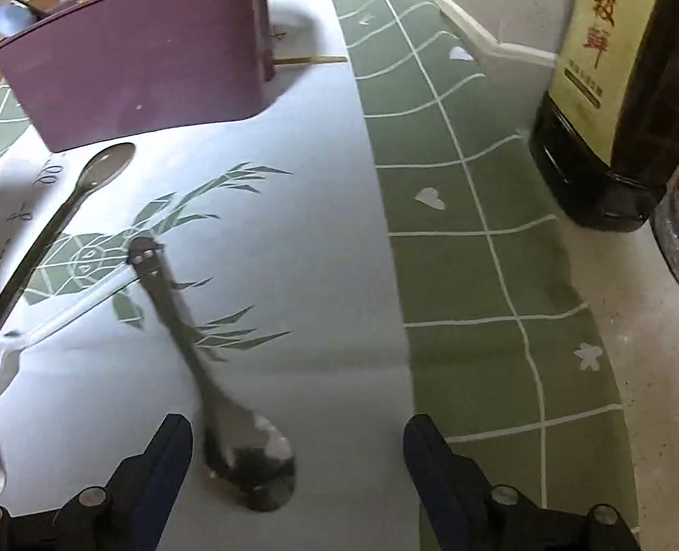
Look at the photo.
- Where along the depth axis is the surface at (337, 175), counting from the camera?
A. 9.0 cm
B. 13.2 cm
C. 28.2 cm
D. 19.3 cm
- D
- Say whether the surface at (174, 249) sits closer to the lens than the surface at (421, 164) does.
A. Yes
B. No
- A
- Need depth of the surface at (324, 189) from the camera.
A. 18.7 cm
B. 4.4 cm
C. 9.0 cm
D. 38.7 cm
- A
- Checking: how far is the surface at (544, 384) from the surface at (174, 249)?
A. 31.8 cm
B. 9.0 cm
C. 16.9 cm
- C
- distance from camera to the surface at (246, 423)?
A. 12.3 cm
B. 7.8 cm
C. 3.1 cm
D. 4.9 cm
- A
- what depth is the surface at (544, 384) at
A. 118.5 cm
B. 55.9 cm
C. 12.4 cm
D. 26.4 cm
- C
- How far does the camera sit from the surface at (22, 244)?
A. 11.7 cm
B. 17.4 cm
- B
